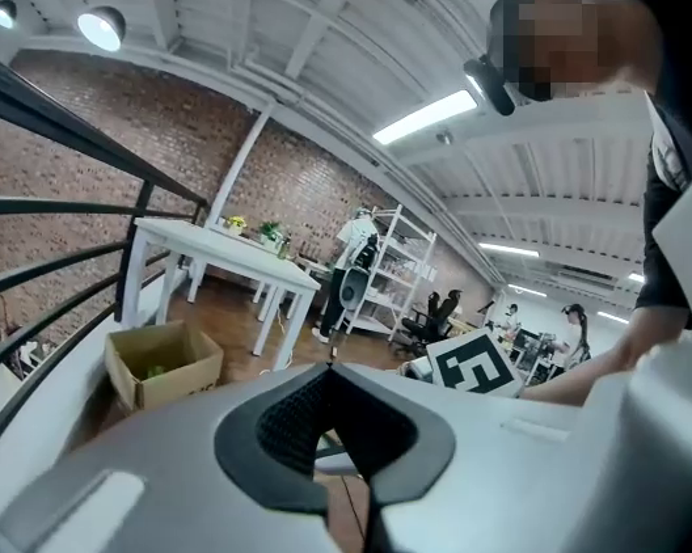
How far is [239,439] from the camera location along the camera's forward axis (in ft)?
0.150

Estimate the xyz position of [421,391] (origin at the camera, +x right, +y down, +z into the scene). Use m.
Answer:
(0.034, 0.050, 0.079)

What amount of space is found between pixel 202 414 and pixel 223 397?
0.012 m

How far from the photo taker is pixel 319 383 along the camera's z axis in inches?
3.62

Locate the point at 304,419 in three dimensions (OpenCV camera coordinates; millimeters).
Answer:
(-18, 68, 80)

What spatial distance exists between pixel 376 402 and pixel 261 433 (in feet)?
0.151

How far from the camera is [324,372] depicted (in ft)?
0.314

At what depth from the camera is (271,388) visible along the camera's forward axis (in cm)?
7.5

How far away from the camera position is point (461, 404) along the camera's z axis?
0.068 m

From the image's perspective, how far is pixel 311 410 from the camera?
8.5 centimetres

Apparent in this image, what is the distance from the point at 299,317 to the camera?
97.2cm

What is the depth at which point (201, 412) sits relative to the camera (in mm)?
52
